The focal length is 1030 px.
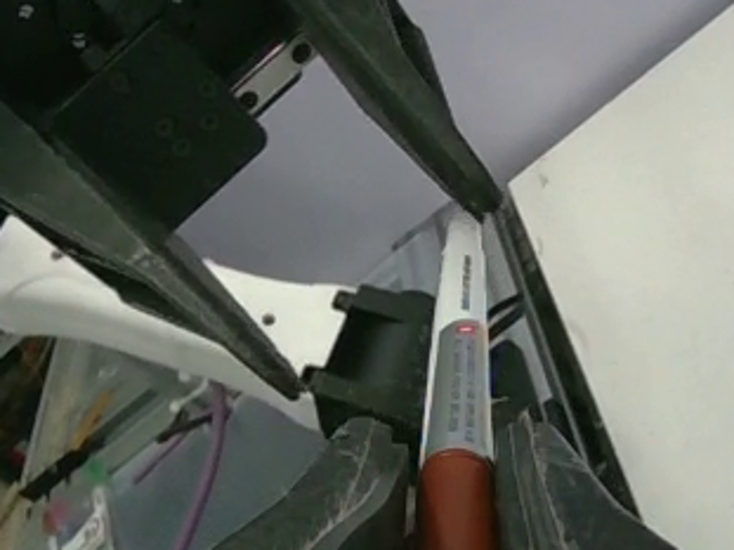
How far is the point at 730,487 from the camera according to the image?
49.2 centimetres

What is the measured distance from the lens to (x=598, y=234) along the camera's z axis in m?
0.684

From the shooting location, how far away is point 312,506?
10.4cm

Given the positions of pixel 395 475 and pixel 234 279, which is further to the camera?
pixel 234 279

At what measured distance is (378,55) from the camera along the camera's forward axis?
22.7 cm

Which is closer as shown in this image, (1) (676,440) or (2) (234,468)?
(1) (676,440)

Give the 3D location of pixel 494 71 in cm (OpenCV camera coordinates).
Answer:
(9.7, -15.1, 76.8)

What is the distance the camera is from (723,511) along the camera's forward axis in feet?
1.595

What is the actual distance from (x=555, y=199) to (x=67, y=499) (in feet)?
1.844

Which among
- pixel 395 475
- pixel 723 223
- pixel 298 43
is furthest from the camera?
pixel 723 223

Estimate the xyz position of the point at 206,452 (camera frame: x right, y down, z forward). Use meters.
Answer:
(-0.133, 0.150, 0.880)

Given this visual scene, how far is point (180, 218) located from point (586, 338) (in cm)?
40.4

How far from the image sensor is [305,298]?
1.782ft

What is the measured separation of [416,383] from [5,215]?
24.5 cm

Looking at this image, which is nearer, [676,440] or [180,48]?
[180,48]

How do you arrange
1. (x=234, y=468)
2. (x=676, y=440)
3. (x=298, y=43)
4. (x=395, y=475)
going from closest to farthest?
(x=395, y=475)
(x=298, y=43)
(x=676, y=440)
(x=234, y=468)

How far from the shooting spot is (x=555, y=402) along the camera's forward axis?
0.615 metres

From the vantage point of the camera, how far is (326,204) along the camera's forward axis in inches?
32.22

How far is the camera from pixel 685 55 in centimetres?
73.3

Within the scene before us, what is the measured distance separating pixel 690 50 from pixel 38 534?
0.738 metres

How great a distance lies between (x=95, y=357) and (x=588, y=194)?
663mm

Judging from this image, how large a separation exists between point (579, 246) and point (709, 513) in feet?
0.798

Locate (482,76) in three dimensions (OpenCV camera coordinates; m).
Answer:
(0.089, -0.148, 0.769)
